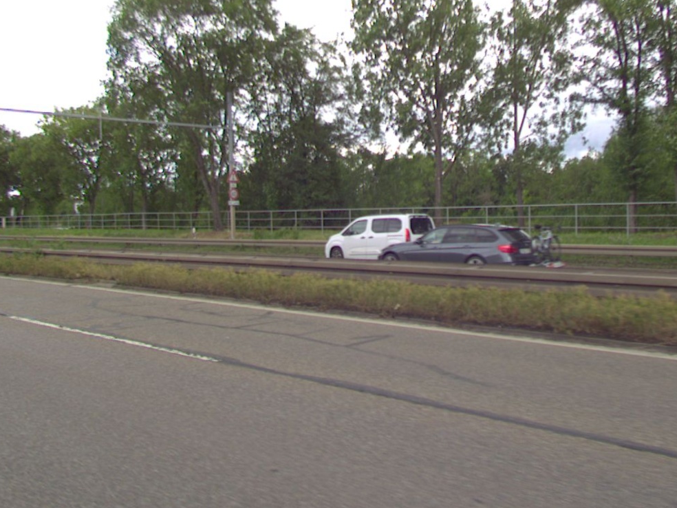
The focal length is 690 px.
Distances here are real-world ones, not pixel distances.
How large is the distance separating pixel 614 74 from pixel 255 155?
26.4 metres

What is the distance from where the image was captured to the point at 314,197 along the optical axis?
138 feet

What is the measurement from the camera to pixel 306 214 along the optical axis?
43.2m

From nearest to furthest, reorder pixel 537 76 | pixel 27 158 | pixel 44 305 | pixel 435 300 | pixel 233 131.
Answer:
pixel 435 300, pixel 44 305, pixel 537 76, pixel 233 131, pixel 27 158

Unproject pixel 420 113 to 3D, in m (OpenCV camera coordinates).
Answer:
(4.58, -7.56, 37.62)

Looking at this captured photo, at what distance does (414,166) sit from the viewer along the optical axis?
44.3 m

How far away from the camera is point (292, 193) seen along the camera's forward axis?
47.0 metres

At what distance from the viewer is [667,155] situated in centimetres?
2755

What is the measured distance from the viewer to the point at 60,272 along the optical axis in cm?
1924

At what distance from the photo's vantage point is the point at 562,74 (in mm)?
33801

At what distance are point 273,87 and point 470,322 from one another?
42.6 metres

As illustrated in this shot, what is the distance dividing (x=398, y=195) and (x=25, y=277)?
90.8ft

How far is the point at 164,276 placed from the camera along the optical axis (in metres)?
15.8

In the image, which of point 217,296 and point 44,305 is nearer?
point 44,305

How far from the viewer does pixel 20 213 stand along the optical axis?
3072 inches

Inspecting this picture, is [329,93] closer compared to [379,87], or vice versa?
[379,87]

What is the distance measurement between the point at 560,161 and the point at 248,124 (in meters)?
24.1

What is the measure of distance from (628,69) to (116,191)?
146ft

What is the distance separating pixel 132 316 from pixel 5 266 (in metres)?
13.1

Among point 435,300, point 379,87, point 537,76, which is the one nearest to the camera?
point 435,300

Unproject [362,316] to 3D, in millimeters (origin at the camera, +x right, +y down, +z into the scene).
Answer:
(384, 936, 10701)

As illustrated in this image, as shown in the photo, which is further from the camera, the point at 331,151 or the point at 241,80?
the point at 241,80

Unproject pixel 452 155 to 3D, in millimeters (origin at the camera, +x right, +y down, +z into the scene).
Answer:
(6109, -5136, 36196)
